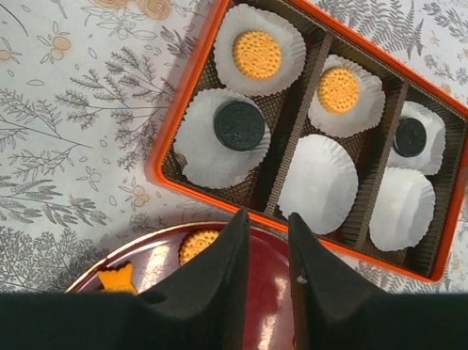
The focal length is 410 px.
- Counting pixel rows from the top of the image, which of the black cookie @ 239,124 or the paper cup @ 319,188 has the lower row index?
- the black cookie
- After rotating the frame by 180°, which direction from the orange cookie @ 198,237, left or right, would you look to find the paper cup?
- left
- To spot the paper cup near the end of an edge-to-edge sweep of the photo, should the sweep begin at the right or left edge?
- left
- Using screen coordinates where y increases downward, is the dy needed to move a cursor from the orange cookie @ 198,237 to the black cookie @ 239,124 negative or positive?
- negative
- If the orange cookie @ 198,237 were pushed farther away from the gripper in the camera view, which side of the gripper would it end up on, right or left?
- left
